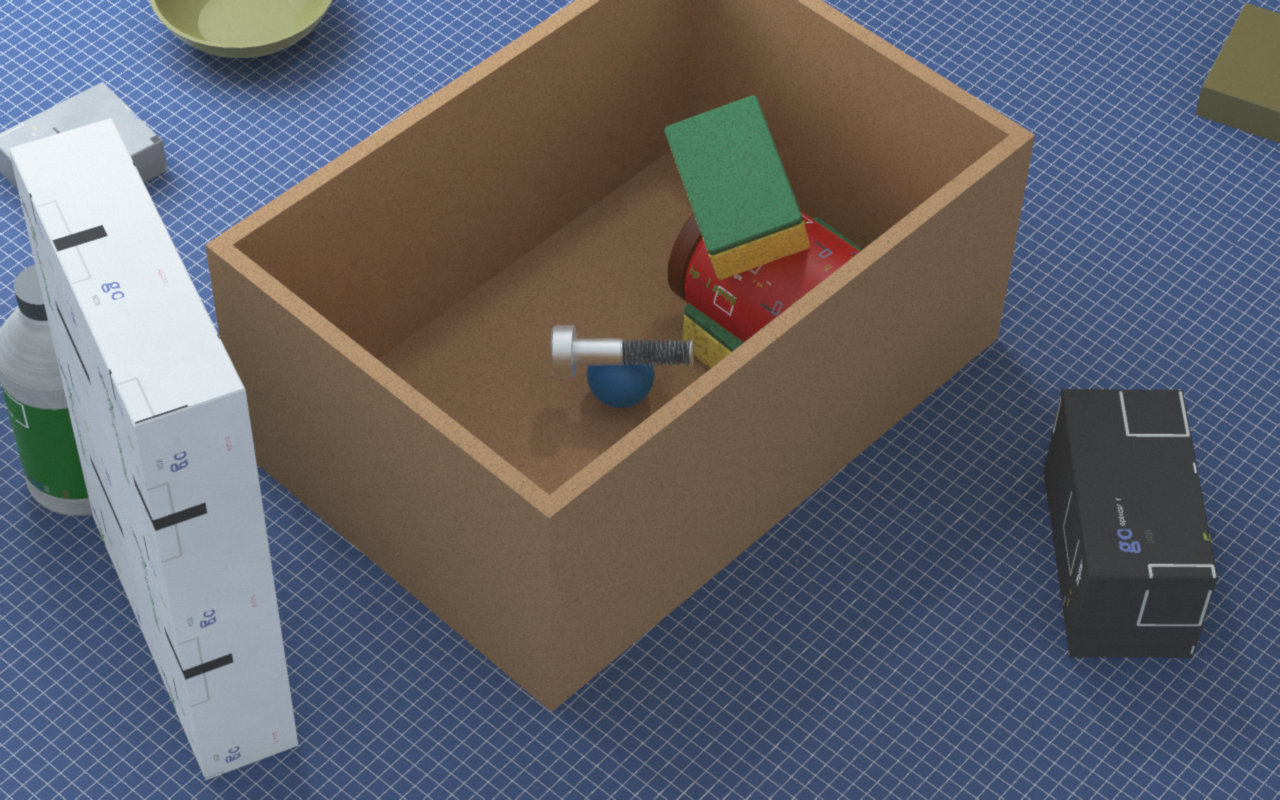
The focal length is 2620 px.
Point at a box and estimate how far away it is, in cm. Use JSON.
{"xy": [160, 443], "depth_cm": 117.2}
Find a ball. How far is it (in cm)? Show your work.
Pixel: (620, 383)
Edges: (589, 385), (652, 385)
Size in pixels = 652 − 589 = 63 px
Actual size ≈ 3.7 cm
Distance from the camera = focal length × actual size / size in pixels = 2620 × 3.7 / 63 = 153.9 cm
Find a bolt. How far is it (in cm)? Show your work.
Pixel: (611, 352)
Edges: (550, 351), (693, 351)
Size in pixels = 693 − 550 = 143 px
Actual size ≈ 8.2 cm
Distance from the camera = focal length × actual size / size in pixels = 2620 × 8.2 / 143 = 150.2 cm
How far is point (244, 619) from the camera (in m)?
1.292
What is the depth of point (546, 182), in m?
1.595
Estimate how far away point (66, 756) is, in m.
1.386
